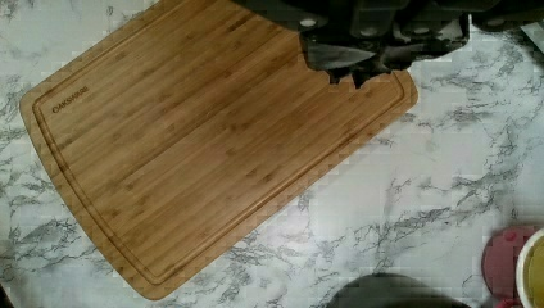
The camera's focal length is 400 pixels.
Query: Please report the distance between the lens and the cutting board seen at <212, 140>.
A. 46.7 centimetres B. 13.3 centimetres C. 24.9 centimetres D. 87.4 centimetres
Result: A
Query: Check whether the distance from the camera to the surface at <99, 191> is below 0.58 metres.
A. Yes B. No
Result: A
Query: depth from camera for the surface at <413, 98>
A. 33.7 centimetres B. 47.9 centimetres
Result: B
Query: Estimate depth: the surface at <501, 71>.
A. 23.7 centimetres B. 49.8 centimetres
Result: B
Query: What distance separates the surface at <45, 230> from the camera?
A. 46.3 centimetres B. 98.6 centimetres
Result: A
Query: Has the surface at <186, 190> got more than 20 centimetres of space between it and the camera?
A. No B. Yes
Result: B
